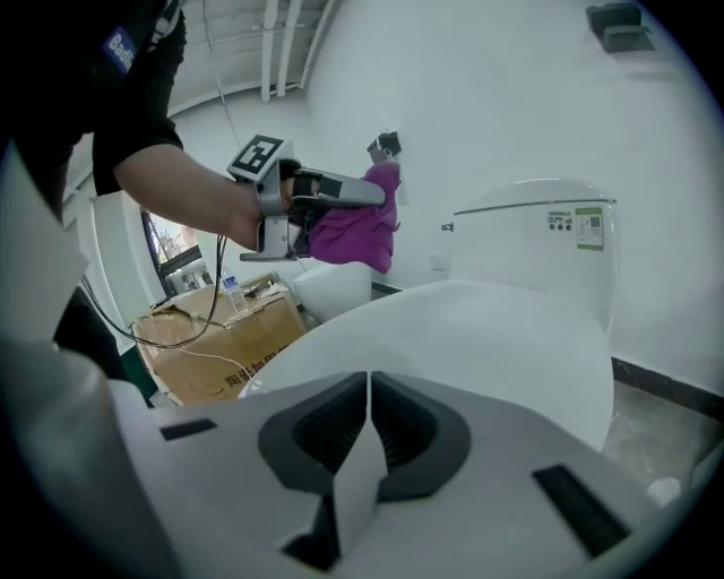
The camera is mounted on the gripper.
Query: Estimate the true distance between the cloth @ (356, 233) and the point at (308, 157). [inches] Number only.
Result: 79
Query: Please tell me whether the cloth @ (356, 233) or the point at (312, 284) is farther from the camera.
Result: point at (312, 284)
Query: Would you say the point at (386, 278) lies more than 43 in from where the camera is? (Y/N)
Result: Y
